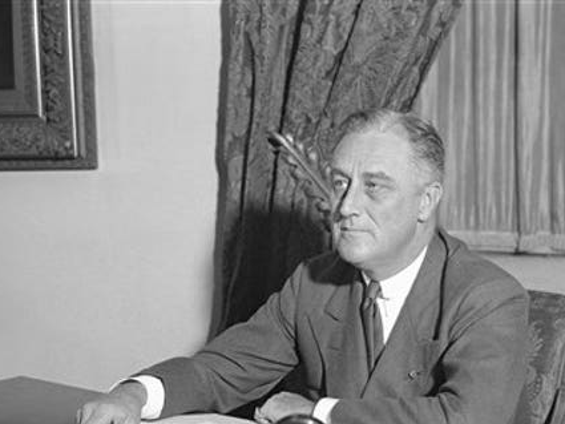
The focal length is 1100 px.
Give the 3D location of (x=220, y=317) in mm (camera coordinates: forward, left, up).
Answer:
(4211, 238, -400)

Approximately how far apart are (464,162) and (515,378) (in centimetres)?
139

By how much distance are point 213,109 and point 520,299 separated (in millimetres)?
1920

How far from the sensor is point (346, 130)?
262 centimetres

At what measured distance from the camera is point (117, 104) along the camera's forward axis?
434cm

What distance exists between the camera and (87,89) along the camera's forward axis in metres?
4.32

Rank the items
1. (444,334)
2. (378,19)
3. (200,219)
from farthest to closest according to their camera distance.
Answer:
1. (200,219)
2. (378,19)
3. (444,334)

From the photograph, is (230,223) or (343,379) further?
(230,223)

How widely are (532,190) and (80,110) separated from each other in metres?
1.79

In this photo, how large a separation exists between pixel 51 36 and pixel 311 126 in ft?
4.05

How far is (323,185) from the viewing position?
3.25 metres

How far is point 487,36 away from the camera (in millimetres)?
3632

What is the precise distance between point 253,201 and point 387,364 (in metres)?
1.39

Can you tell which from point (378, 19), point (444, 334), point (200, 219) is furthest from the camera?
point (200, 219)

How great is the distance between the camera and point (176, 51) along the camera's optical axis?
4.21 meters

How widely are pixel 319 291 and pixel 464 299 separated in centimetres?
46

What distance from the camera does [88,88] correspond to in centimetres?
432

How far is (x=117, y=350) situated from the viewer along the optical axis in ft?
14.7

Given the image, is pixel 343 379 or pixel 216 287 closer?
pixel 343 379

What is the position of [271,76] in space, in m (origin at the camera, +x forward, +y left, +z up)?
(3.84, 0.04, 0.47)

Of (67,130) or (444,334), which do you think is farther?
(67,130)

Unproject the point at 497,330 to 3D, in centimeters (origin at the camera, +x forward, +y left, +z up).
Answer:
(243, -48, -26)

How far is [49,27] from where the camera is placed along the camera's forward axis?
432 cm
